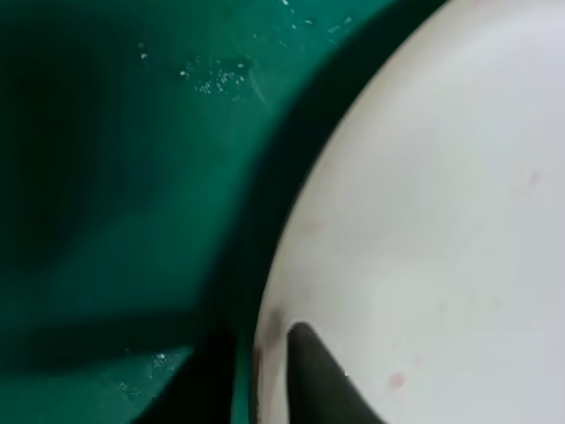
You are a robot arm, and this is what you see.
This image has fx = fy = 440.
[request] Calculate the gripper-frame translation, excluding approach, that aligns the gripper with the white plate at [501, 188]. Give it in cm.
[reply] 6.4 cm right; 2.2 cm up
[request] What two moves in the plane at right angles to the fingers would put the TCP in line with the tray at [474, 201]? Give it in cm.
[reply] 5.6 cm right; 2.0 cm up
[request] How far is the tray at [474, 201] in front of your fingers, counting only the direction they point? Give it in cm.
[reply] approx. 2.9 cm
[request] How far in front of the tool tip does the white plate at [501, 188] sit along the gripper's axis, ignoring sideways offset? Give it in cm.
[reply] approx. 3.2 cm
